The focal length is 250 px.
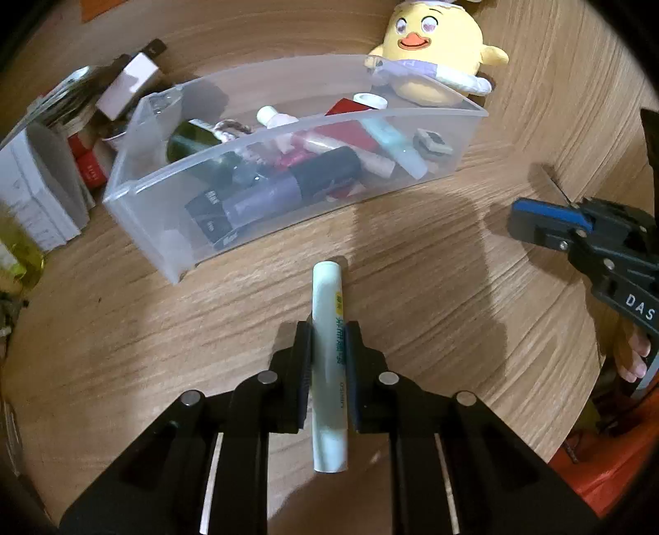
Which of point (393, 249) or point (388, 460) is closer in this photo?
point (388, 460)

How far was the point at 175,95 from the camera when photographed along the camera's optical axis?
158 mm

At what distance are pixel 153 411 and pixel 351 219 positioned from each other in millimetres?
176

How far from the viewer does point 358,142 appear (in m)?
0.128

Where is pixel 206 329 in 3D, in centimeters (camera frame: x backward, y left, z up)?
(-12.7, 6.9, -3.6)

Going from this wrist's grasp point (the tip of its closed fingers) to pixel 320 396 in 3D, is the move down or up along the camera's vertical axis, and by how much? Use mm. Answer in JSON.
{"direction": "down", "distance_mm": 23}

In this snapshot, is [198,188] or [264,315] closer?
[198,188]

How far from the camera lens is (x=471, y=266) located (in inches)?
6.18

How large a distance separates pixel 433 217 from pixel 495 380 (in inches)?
4.90

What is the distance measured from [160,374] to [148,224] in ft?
0.271

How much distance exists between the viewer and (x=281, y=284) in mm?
145

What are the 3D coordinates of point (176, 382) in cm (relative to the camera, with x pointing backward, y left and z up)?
(-11.0, 8.4, -6.4)

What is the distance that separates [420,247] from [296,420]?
0.441ft

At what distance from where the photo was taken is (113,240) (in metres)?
0.156

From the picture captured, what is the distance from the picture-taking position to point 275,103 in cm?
22.1

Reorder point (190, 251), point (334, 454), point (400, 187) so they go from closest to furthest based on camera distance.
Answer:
1. point (334, 454)
2. point (190, 251)
3. point (400, 187)

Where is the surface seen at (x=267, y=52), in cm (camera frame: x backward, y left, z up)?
(-24.3, 8.4, 28.8)

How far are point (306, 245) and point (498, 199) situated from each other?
18.9 cm

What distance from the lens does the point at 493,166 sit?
0.758ft

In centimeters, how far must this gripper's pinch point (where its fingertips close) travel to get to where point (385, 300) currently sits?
3.8

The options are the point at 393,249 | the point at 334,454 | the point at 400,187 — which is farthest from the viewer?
the point at 400,187

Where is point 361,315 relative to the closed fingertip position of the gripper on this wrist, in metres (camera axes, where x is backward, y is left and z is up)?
(-0.006, -0.018, 0.008)

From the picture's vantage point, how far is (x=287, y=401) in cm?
7.2

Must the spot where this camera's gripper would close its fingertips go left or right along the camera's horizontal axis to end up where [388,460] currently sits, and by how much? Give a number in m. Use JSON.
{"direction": "right", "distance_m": 0.029}

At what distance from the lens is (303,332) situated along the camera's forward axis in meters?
0.108

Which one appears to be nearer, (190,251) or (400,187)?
(190,251)

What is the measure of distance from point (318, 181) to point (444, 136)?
4.03 inches
